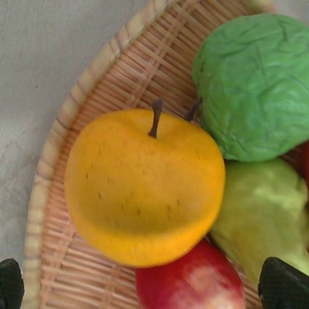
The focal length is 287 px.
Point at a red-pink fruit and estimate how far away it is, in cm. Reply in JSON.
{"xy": [194, 296], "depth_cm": 14.4}
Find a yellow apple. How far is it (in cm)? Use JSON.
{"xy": [144, 187], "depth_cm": 11.0}
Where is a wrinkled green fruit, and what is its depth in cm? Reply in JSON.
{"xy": [264, 83], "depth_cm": 11.4}
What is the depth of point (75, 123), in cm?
16.0
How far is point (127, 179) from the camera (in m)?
0.11
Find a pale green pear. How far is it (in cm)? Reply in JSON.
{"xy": [264, 212], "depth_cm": 14.0}
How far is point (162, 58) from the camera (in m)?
0.16
